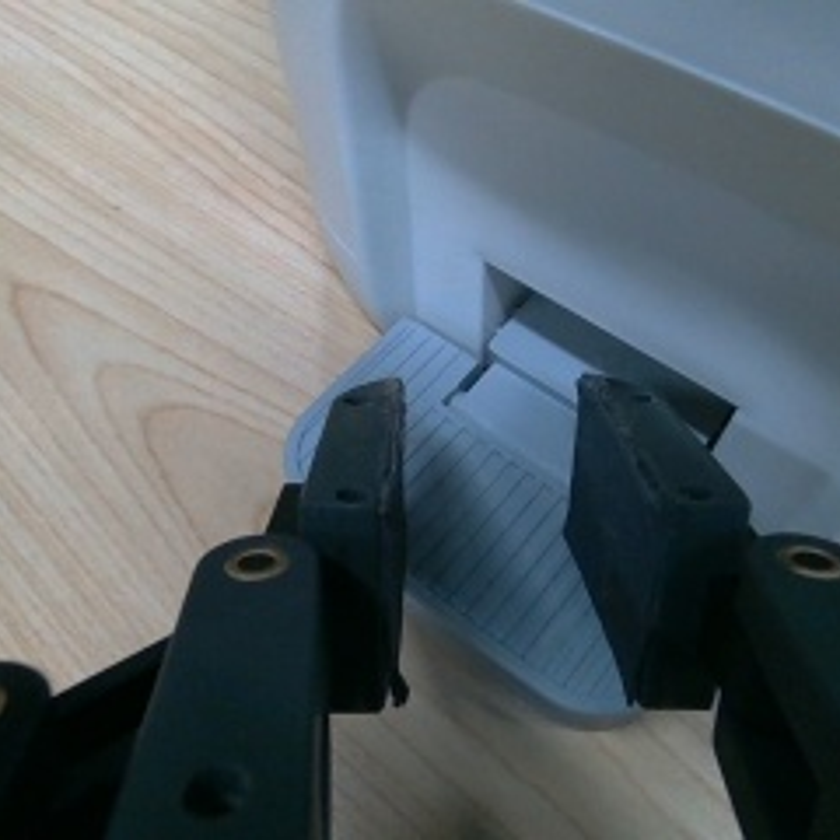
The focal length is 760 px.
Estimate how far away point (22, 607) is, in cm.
11.7
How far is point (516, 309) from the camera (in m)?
0.115
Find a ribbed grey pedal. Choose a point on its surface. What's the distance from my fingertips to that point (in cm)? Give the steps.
Where the fingertips would meet: at (489, 463), depth ≈ 11.2 cm
Ribbed grey pedal: at (495, 575), depth ≈ 9.4 cm
Forward = object depth - fingertip depth = 9.4 - 11.2 = -1.8 cm
Right of the fingertips ≈ -0.1 cm
Down from the fingertips ≈ 1.3 cm
Distance = √(forward² + right² + down²) = √((-1.8)² + (-0.1)² + 1.3²) = 2.2 cm
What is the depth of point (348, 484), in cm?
7.7
